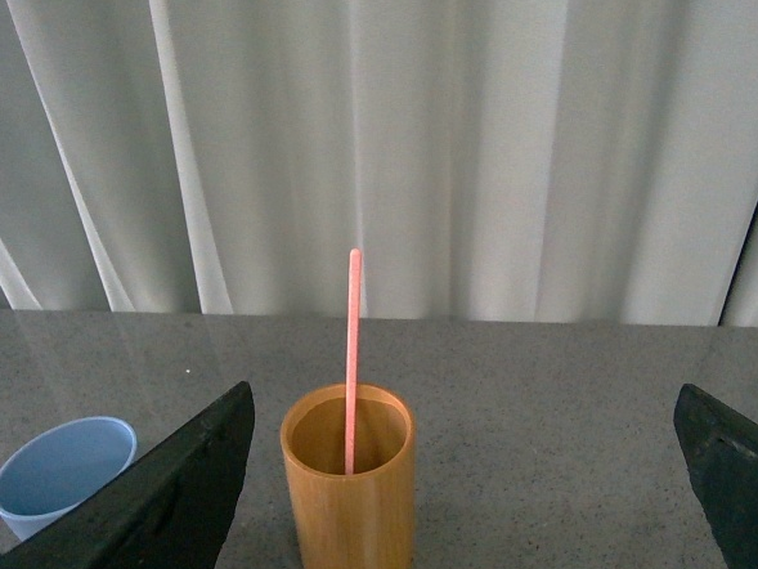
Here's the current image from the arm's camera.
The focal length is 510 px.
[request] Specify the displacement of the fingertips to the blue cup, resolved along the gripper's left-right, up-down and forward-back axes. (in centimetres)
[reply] Looks like 25.0 centimetres left, 21.7 centimetres down and 16.4 centimetres forward.
